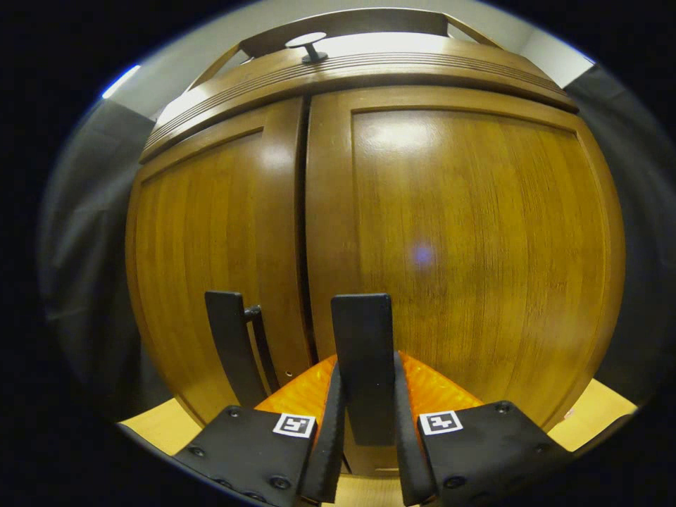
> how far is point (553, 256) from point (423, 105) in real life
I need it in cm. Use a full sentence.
The straight-line distance between point (423, 105) and point (553, 256) is 17 centimetres.
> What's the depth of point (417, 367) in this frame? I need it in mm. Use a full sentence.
Looking through the camera, point (417, 367) is about 112 millimetres away.
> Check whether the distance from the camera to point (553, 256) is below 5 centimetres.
no
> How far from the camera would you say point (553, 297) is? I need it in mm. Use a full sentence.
The camera is separated from point (553, 297) by 114 millimetres.
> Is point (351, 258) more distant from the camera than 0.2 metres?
no
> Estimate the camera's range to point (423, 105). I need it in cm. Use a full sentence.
From the viewpoint of this photo, point (423, 105) is 13 centimetres away.
